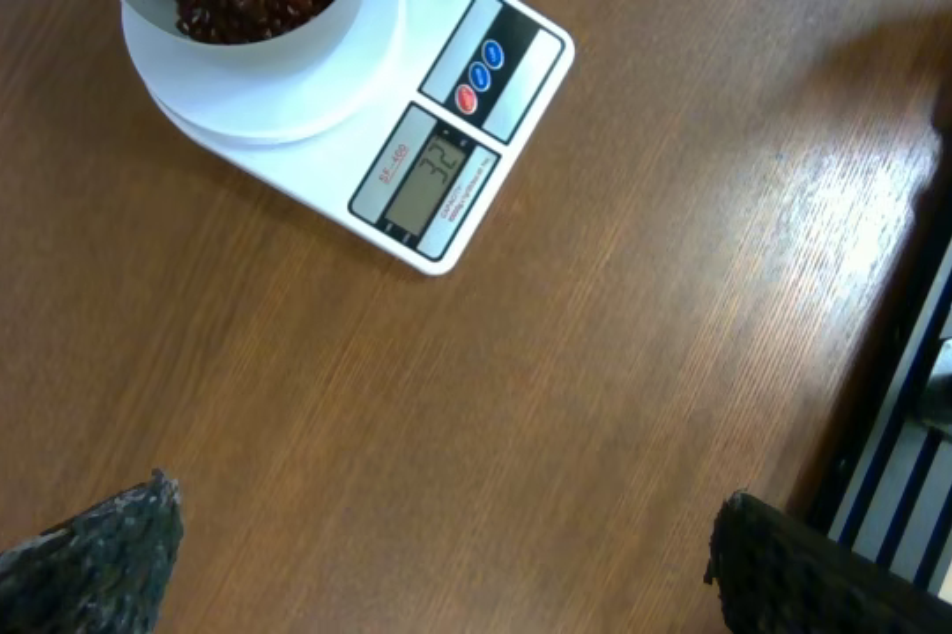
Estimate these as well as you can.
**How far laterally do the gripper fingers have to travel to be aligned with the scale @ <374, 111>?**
Roughly 4 centimetres left for the scale @ <374, 111>.

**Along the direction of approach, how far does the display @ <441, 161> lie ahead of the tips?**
23 centimetres from the fingertips.

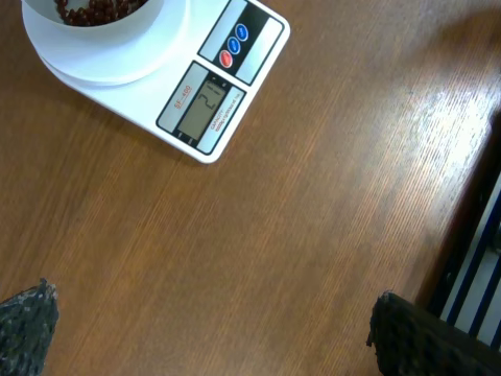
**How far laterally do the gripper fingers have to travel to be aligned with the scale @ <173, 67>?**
Roughly 4 centimetres left for the scale @ <173, 67>.

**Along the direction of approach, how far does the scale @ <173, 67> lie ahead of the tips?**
24 centimetres from the fingertips.

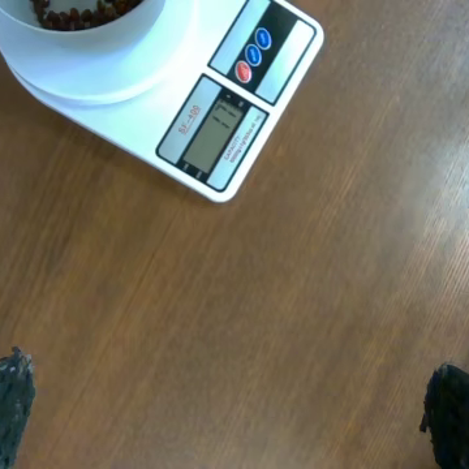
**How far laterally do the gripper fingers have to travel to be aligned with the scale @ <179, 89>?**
Roughly 4 centimetres left for the scale @ <179, 89>.

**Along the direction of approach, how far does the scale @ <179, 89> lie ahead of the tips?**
24 centimetres from the fingertips.

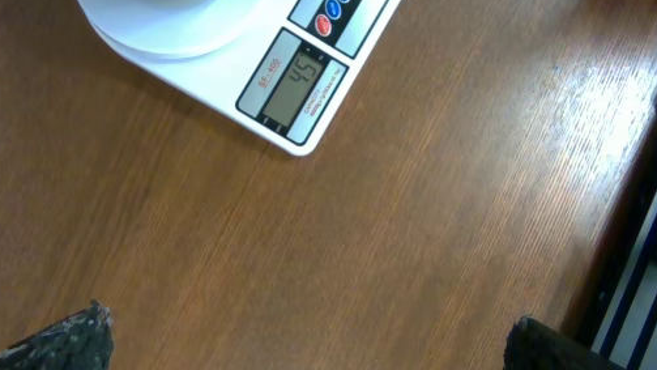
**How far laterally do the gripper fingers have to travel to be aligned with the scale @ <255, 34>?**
Roughly 4 centimetres left for the scale @ <255, 34>.

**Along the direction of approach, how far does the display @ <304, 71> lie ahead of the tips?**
23 centimetres from the fingertips.

